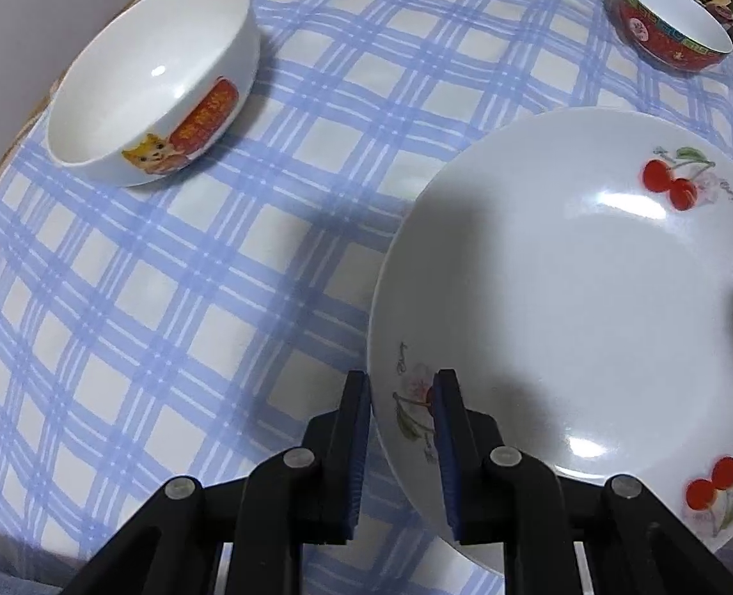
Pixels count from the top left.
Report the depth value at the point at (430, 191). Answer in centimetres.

I'd say 13.6 cm.

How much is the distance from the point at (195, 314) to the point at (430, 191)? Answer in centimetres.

12.7 cm

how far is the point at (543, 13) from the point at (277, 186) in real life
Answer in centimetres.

It's about 23.6 cm.

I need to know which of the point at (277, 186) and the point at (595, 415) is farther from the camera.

The point at (277, 186) is further.

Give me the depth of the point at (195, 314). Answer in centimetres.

Looks like 18.4 cm.

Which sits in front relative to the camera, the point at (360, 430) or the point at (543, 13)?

The point at (360, 430), by the look of it.

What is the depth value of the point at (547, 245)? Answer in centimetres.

I'd say 14.7 cm.

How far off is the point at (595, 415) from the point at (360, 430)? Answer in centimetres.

~10.3 cm

